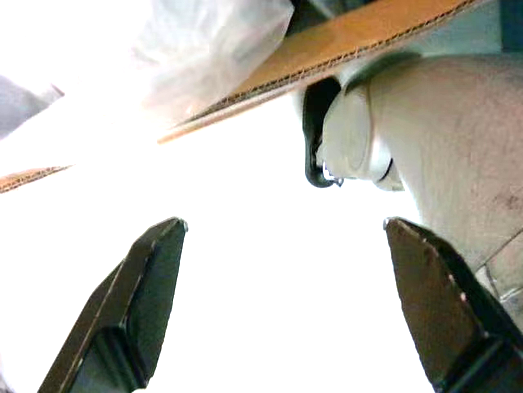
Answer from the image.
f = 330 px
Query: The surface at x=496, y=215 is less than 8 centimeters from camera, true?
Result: No.
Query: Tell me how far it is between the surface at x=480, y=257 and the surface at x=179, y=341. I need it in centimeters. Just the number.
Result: 64.9
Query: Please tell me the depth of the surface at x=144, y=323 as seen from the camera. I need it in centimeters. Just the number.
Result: 7.5
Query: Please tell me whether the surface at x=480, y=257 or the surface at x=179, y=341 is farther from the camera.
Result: surface at x=179, y=341
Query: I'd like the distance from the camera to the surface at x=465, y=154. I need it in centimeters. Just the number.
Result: 13.4
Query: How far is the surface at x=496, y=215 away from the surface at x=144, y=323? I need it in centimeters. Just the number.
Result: 11.1
